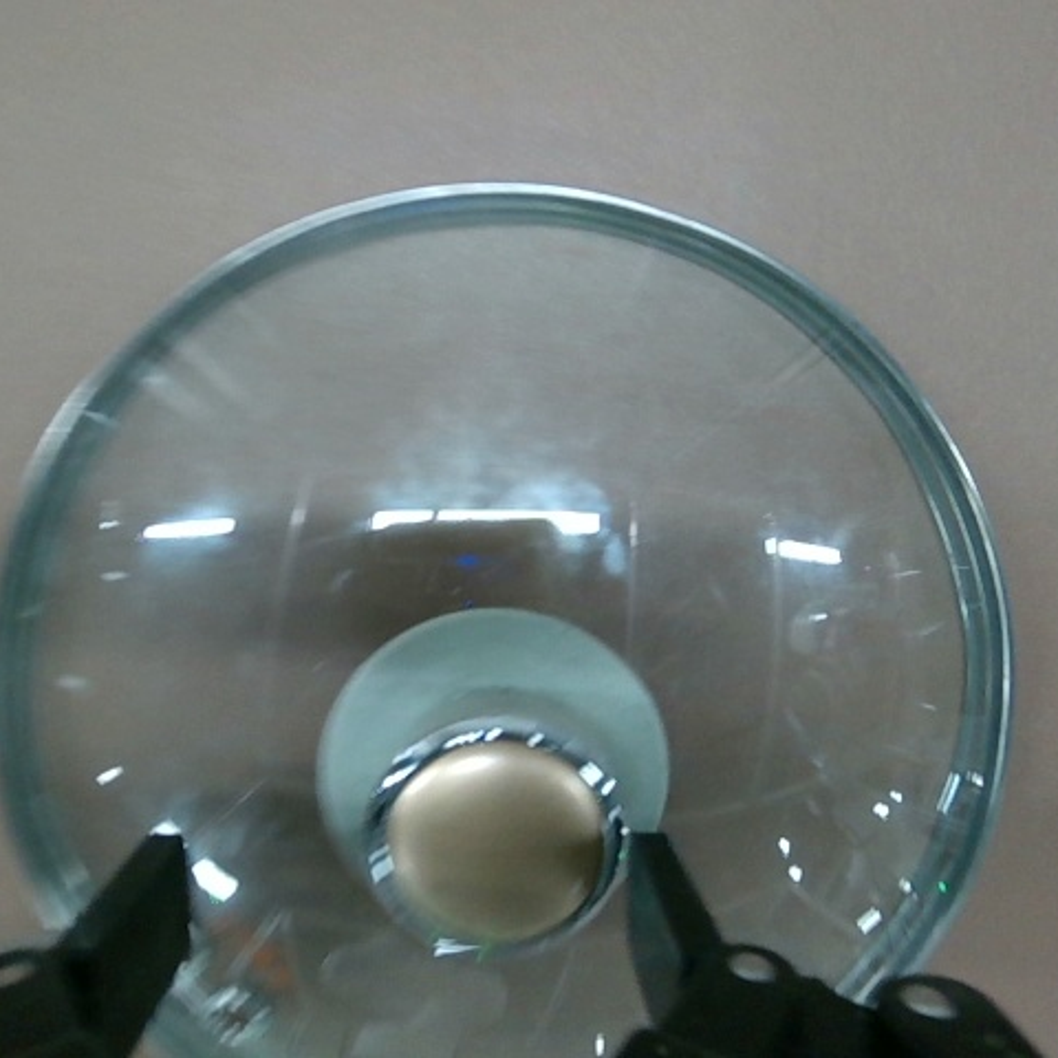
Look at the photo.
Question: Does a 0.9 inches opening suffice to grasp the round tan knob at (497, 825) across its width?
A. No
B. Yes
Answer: A

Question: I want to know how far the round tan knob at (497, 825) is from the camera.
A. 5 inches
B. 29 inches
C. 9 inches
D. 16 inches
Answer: A

